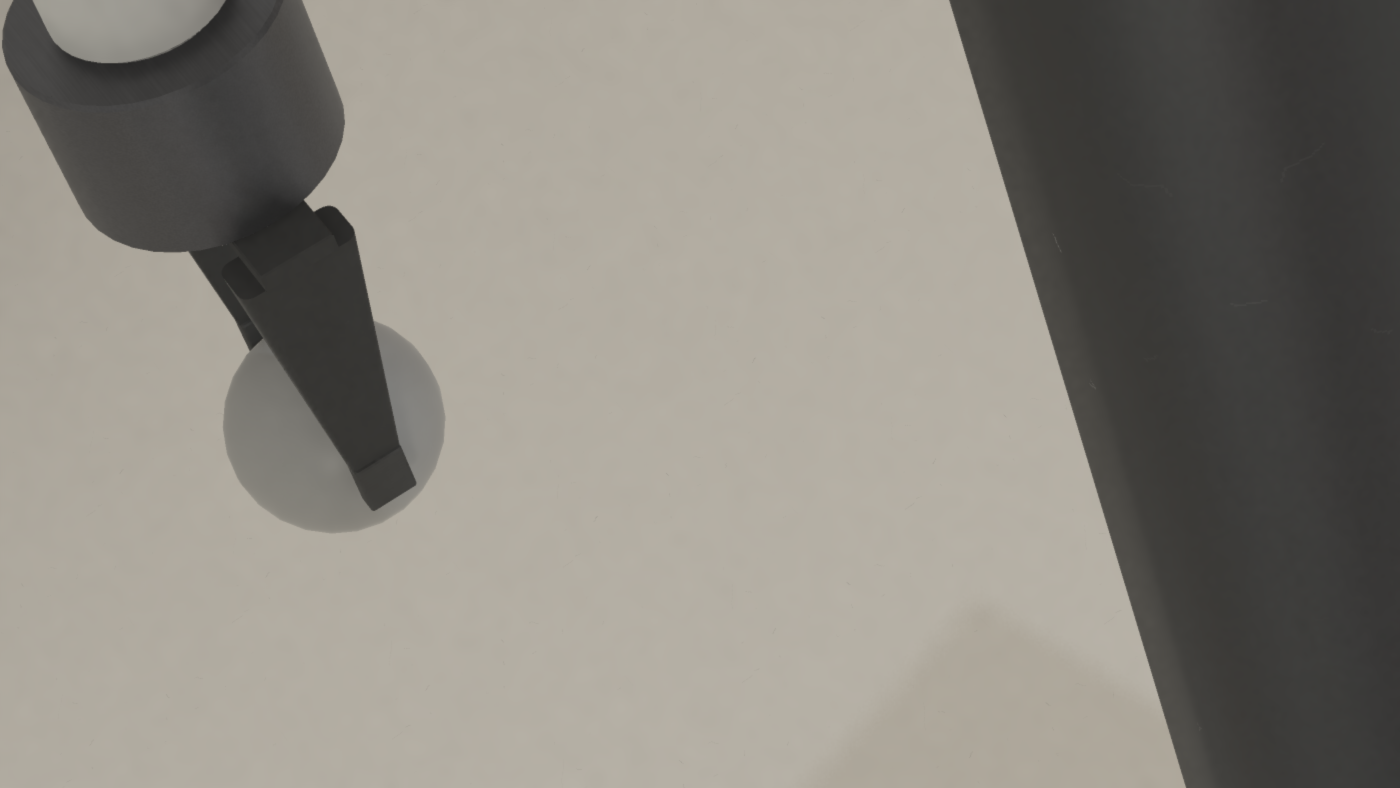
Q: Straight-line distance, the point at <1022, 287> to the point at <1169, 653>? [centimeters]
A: 157.6
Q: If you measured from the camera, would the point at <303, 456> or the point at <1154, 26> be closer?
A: point at <1154, 26>
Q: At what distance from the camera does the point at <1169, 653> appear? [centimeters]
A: 52.6
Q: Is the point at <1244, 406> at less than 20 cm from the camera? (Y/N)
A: N
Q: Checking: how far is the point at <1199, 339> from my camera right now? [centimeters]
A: 44.5
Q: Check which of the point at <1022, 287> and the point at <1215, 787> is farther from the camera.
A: point at <1022, 287>
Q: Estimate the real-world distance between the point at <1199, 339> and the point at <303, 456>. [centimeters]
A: 44.5
